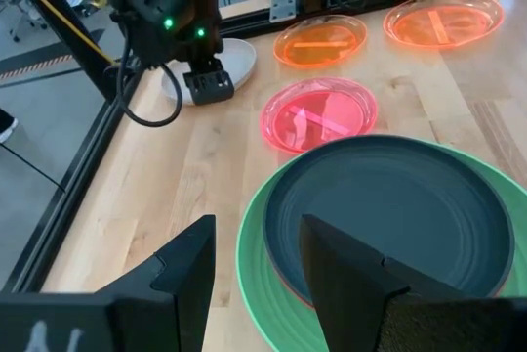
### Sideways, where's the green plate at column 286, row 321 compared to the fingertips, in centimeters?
Right by 3.8 cm

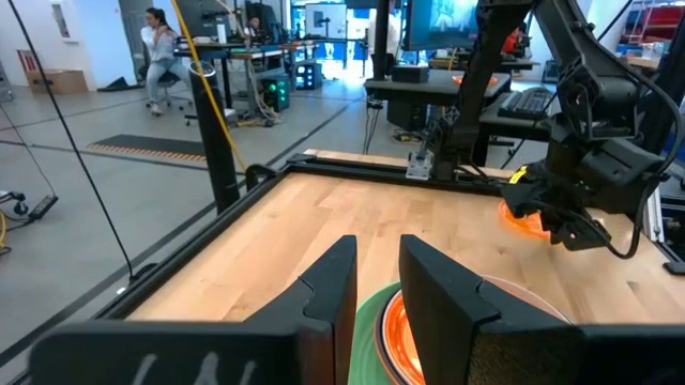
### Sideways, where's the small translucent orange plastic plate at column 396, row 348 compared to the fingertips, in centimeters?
Right by 3.9 cm

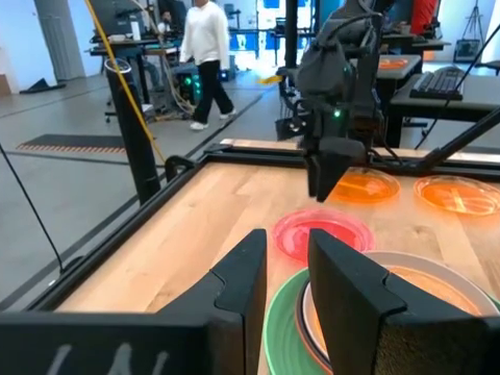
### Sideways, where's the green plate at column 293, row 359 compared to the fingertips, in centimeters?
Right by 2.4 cm

